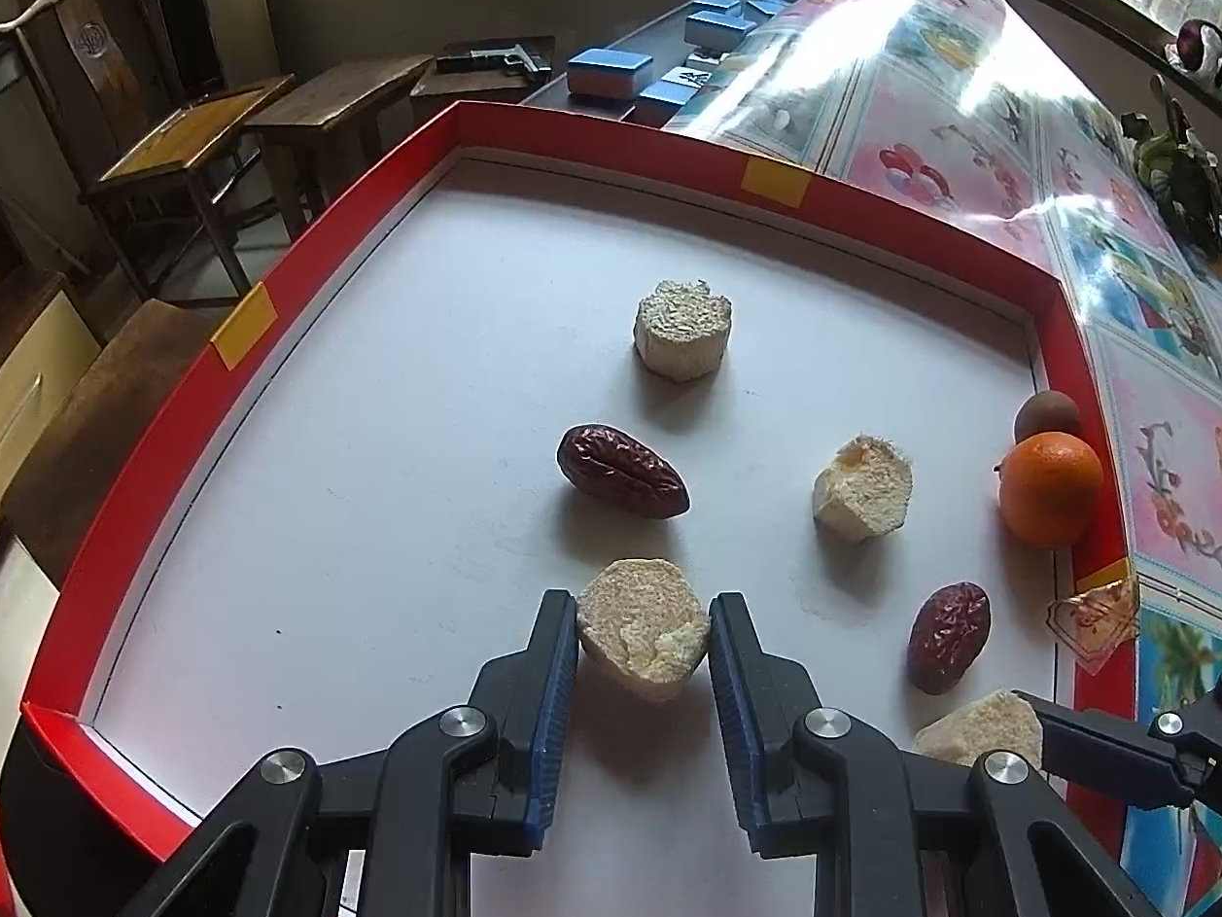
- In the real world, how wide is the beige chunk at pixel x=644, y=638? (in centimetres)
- 2.7 cm
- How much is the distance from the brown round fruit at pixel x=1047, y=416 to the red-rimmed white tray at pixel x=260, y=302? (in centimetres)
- 24.4 cm
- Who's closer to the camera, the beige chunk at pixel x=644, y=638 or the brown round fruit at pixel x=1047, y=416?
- the beige chunk
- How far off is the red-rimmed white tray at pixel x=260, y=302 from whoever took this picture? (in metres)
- 0.145 m
